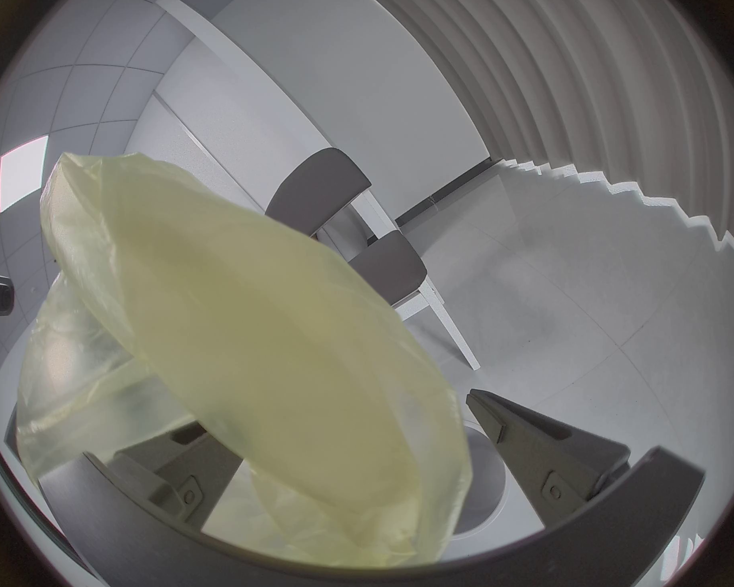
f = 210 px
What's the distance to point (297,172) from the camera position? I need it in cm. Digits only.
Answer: 61.4
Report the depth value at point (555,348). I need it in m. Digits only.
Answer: 0.474
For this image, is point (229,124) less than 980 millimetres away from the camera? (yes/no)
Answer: no
